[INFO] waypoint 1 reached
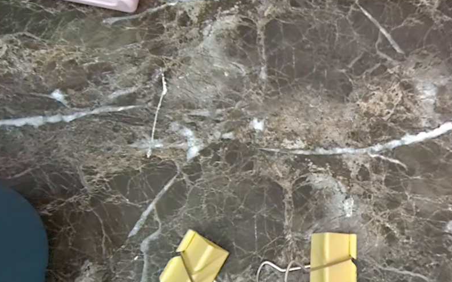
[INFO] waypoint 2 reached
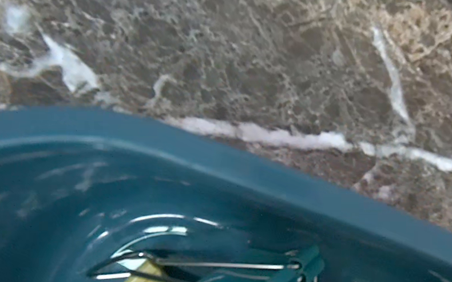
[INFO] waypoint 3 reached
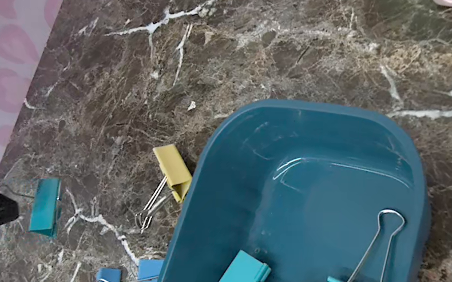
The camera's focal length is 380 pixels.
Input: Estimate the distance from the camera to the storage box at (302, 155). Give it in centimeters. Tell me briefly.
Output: 30.0cm.
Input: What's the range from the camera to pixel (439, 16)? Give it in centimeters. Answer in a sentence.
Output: It's roughly 26.7cm from the lens.
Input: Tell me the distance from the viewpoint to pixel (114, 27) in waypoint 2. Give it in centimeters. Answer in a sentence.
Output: The camera is 14.3cm from pixel (114, 27) in waypoint 2.
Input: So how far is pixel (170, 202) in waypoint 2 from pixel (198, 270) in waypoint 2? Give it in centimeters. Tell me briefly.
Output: Straight line: 2.1cm.
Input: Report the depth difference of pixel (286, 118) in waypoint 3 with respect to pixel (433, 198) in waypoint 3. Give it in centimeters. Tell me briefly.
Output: By about 3.8cm.
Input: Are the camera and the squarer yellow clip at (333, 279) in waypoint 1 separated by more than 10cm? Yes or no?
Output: yes
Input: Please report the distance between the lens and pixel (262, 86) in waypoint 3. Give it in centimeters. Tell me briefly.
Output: Depth: 36.8cm.
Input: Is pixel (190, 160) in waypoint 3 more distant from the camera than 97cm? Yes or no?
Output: no
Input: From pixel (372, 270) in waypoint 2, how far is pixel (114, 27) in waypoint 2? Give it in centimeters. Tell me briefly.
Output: 11.1cm or so.
